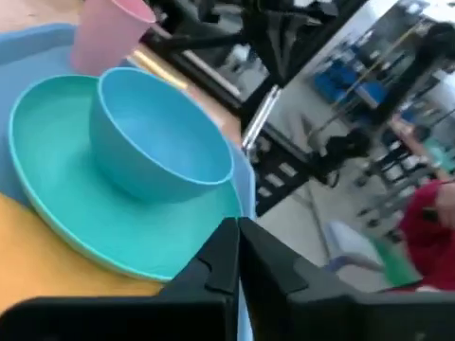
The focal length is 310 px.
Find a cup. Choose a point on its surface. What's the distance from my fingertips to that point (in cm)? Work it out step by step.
Where the fingertips would meet: at (233, 227), depth ≈ 11.0 cm
Cup: at (118, 20), depth ≈ 38.0 cm
Forward = object depth − fingertip depth = 38.0 − 11.0 = 27.0 cm
Right of the fingertips ≈ -11.9 cm
Down from the fingertips ≈ -21.0 cm
Distance = √(forward² + right² + down²) = √(27.0² + (-11.9)² + (-21.0)²) = 36.2 cm
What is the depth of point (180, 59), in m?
0.655
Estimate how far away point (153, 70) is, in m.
0.567
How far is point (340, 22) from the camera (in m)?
0.585
